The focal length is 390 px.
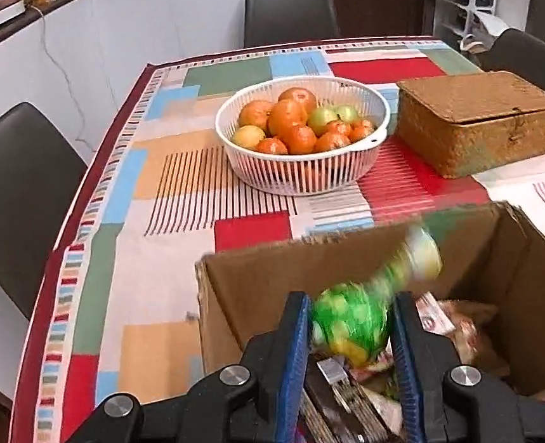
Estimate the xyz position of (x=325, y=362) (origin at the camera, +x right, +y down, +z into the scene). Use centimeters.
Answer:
(4.3, 12.4, 32.5)

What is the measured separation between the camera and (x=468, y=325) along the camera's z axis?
292 mm

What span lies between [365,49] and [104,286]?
880 mm

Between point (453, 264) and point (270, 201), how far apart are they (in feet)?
0.926

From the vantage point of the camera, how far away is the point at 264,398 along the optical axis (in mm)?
81

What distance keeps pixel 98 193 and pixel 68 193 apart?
0.317 metres

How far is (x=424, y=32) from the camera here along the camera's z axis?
207.1 centimetres

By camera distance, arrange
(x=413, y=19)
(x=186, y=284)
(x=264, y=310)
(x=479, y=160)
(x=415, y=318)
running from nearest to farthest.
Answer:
(x=415, y=318) < (x=264, y=310) < (x=186, y=284) < (x=479, y=160) < (x=413, y=19)

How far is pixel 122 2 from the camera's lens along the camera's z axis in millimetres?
1590

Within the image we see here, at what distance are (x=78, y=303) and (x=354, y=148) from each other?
0.391 meters

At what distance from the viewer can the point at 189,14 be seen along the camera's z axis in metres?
1.675

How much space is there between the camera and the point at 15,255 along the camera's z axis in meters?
0.662

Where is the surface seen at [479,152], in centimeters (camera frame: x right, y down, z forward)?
(29.5, -9.9, 49.6)

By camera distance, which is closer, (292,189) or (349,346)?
(349,346)

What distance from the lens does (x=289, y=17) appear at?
57.85 inches

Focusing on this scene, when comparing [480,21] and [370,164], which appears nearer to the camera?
[370,164]

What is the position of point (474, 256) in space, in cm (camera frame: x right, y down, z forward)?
(16.7, 3.1, 29.4)

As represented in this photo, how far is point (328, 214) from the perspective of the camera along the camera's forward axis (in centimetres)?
49.1

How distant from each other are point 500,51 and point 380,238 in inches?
33.57

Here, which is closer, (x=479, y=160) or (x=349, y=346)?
(x=349, y=346)

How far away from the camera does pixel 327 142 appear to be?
491 mm

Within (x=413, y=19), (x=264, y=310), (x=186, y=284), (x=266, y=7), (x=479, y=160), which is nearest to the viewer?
(x=264, y=310)

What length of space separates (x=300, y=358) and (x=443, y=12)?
2.423 m
